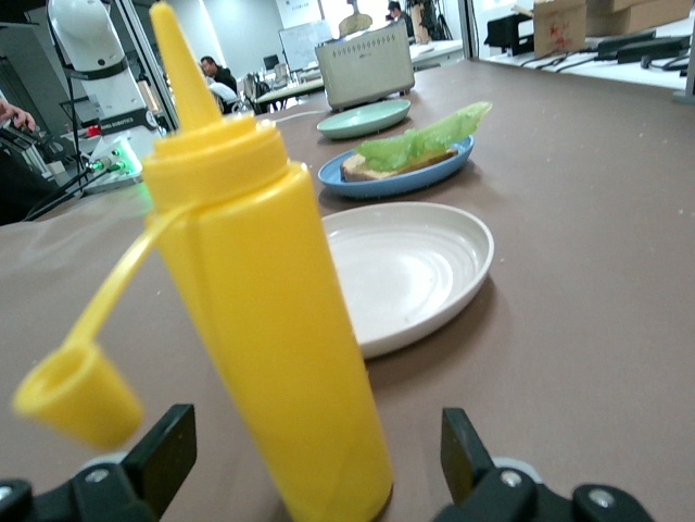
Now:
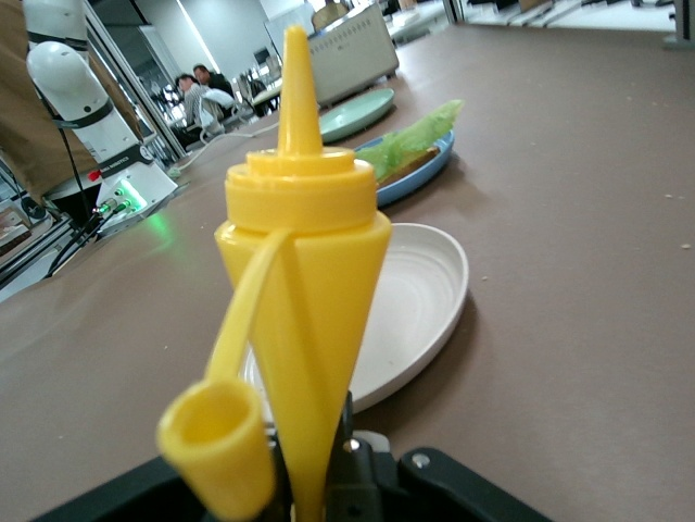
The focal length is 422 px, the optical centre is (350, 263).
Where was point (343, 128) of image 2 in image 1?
[357, 127]
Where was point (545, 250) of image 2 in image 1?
[563, 243]
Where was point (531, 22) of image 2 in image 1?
[545, 67]
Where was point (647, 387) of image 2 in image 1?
[667, 358]
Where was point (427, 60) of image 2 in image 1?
[441, 85]
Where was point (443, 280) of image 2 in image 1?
[464, 256]
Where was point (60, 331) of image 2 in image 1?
[37, 270]
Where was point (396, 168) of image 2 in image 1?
[416, 160]
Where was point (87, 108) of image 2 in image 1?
[101, 61]
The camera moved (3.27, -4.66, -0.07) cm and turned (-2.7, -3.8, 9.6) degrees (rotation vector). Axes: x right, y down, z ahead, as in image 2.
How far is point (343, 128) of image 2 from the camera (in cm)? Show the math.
Same point in image 1: (357, 127)
Lens distortion: small
Corrected for the turn = (357, 127) rotated by (2.7, 3.8, -9.6) degrees = (360, 103)
Shift in y = 103 - 128 = -25 px
Pixels from centre = 103 - 263 = -160 px
Depth = (focal length * move down - pixels from centre * move ahead) / shift = (422 * (-4.66) - (-160) * (-0.07)) / (-25) = (-1966.52 - 11.2) / (-25) = -1977.72 / (-25) = 79.1 cm
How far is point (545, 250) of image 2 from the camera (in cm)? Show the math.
Same point in image 1: (563, 243)
Lens distortion: small
Corrected for the turn = (563, 243) rotated by (2.7, 3.8, -9.6) degrees = (592, 183)
Shift in y = 183 - 250 = -67 px
Pixels from centre = 183 - 263 = -80 px
Depth = (focal length * move down - pixels from centre * move ahead) / shift = (422 * (-4.66) - (-80) * (-0.07)) / (-67) = (-1966.52 - 5.6) / (-67) = -1972.12 / (-67) = 29.4 cm
